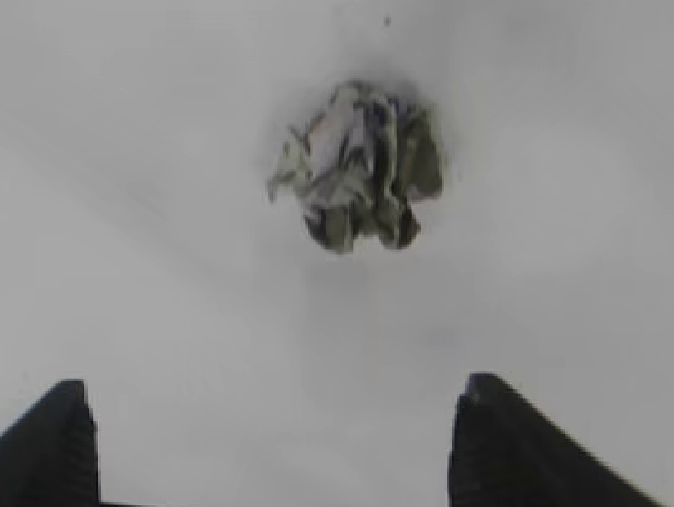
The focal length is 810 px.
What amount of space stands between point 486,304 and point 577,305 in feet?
0.065

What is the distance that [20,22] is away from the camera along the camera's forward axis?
0.556ft

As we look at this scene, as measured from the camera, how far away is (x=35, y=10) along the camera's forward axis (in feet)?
0.551

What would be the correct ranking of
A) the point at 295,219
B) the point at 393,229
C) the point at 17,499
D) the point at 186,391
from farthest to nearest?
the point at 186,391
the point at 295,219
the point at 393,229
the point at 17,499

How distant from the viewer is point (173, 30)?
0.551 feet

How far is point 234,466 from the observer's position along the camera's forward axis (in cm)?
21.9

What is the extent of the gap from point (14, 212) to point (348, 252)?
81 mm

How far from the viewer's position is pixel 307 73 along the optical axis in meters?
0.170

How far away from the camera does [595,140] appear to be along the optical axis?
0.172 meters

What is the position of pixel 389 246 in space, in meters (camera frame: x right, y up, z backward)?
(0.011, 0.002, -0.169)

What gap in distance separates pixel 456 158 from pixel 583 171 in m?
0.026

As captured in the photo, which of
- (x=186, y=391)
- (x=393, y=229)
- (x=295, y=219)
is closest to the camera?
(x=393, y=229)

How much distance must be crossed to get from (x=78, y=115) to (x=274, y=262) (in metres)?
0.056

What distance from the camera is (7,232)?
0.193 meters

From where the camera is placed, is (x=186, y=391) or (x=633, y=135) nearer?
(x=633, y=135)

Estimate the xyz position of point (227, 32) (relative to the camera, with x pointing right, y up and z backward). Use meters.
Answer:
(-0.023, 0.046, -0.167)

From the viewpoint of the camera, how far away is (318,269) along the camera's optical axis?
19.0cm

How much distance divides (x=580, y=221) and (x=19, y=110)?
0.127m

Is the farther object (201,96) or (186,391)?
(186,391)

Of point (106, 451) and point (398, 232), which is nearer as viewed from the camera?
point (398, 232)

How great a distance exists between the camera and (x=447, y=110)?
17.1 centimetres

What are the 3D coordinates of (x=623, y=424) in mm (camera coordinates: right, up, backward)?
(68, -41, -202)

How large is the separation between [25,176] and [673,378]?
0.157m
